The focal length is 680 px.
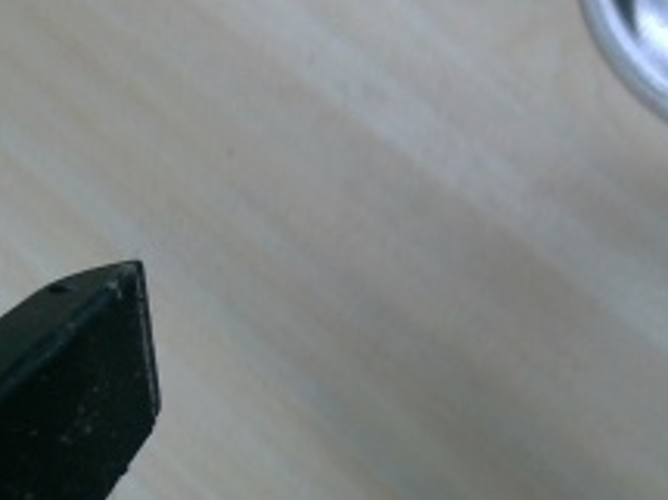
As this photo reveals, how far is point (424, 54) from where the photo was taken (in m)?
0.228

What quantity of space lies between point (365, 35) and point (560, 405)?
13.8 centimetres

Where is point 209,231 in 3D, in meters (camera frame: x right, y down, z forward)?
(-0.038, -0.006, 0.216)

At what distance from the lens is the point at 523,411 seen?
191mm

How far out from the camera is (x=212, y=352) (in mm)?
206

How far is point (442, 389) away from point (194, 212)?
0.094 m

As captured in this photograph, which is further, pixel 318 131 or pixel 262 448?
pixel 318 131

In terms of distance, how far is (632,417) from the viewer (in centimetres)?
18.7

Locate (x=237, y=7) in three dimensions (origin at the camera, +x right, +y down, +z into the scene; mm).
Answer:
(-33, -85, 242)

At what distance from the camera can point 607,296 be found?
19.7cm

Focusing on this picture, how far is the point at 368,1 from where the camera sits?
237 millimetres

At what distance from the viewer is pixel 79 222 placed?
220mm

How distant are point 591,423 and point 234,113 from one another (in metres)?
0.148

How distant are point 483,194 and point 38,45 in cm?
16.1

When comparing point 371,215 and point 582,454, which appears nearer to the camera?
point 582,454

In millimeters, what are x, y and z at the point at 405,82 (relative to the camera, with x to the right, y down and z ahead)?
(24, -57, 226)

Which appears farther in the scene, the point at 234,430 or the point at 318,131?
the point at 318,131

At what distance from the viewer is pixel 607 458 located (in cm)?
18.4

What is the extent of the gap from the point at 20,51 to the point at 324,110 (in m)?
0.108

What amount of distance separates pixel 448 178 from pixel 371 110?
0.035 metres

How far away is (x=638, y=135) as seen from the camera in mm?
211
